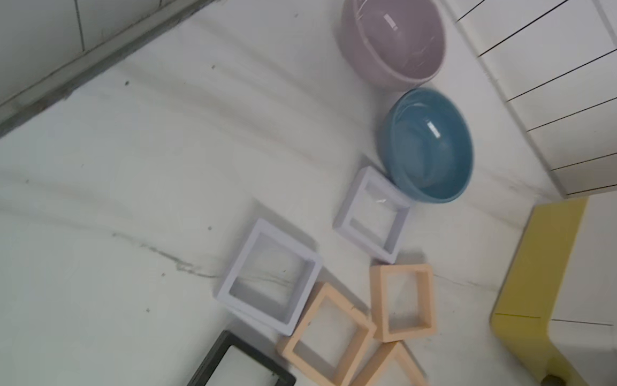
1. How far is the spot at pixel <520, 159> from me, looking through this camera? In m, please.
About 0.528 m
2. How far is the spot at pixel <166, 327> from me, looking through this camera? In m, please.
About 0.280 m
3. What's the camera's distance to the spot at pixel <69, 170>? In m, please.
About 0.273 m
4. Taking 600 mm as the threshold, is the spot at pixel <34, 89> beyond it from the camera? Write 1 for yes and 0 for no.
0
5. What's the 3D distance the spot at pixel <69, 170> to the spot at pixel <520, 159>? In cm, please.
About 55.7 cm
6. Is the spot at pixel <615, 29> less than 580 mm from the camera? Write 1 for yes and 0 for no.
1
